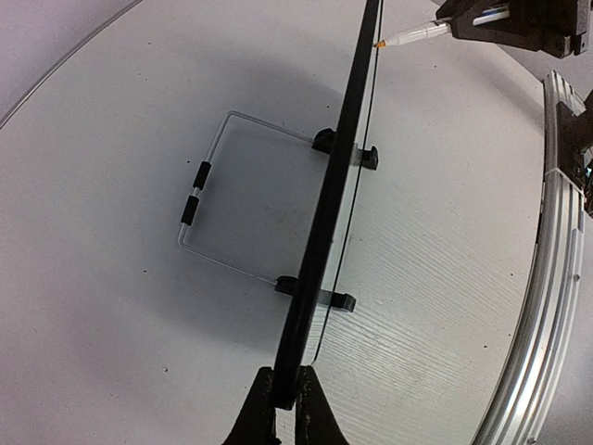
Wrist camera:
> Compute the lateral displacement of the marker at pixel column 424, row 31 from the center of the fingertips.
8.1 cm right
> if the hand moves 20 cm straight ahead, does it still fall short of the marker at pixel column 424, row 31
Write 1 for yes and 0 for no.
0
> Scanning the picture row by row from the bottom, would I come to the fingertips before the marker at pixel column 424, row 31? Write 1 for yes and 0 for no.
1
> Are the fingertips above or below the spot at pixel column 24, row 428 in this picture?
above
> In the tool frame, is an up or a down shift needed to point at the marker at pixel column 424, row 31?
up
